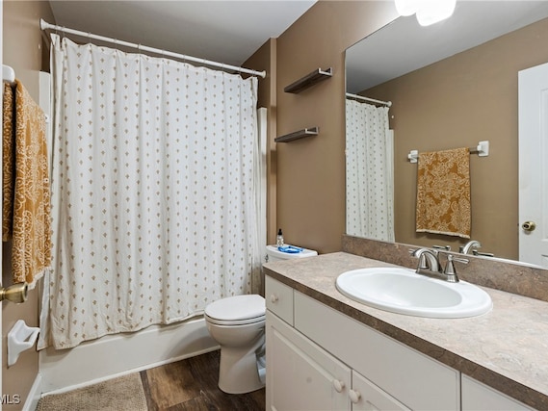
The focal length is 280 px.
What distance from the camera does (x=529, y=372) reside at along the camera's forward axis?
0.58 metres

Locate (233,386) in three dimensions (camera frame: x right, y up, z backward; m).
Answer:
(-0.25, -1.09, -1.71)

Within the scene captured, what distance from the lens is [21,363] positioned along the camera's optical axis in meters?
1.32

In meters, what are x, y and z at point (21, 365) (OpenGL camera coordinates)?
(-1.22, -0.77, -1.32)

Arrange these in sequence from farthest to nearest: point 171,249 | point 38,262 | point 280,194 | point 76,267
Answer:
point 280,194 → point 171,249 → point 76,267 → point 38,262

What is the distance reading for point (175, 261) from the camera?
6.59ft

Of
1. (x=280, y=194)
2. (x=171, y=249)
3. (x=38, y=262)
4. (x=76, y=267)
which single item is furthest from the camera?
(x=280, y=194)

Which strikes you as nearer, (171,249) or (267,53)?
(171,249)

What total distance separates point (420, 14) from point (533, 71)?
0.54m

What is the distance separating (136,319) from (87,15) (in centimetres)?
219

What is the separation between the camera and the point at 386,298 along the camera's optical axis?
4.01ft

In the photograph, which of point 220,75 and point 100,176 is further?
point 220,75

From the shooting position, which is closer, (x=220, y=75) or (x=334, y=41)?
(x=334, y=41)

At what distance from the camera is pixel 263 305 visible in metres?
1.84

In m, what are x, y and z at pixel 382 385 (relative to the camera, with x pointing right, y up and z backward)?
(0.31, -0.51, -0.83)

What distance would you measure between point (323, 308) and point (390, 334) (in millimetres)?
289

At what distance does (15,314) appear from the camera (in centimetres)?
124

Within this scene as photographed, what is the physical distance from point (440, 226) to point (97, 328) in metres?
2.04

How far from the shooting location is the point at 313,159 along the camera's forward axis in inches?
78.8

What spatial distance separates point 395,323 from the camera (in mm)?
786

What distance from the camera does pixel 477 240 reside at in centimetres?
118

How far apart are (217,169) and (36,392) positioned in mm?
1709

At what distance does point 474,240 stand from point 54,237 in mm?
2170
